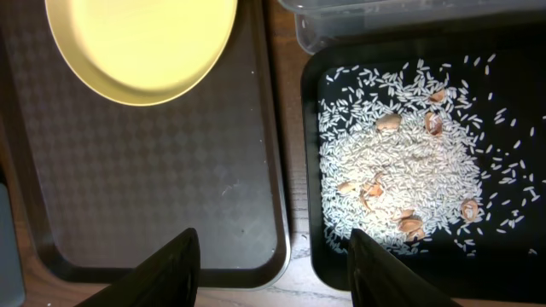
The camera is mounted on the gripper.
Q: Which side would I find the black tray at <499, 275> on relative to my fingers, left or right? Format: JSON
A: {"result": "right"}
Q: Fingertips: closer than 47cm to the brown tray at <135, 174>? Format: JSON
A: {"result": true}
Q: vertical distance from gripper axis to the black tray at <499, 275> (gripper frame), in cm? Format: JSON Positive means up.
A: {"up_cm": -11.4}
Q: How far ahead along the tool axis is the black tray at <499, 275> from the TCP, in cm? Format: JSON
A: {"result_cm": 9.2}
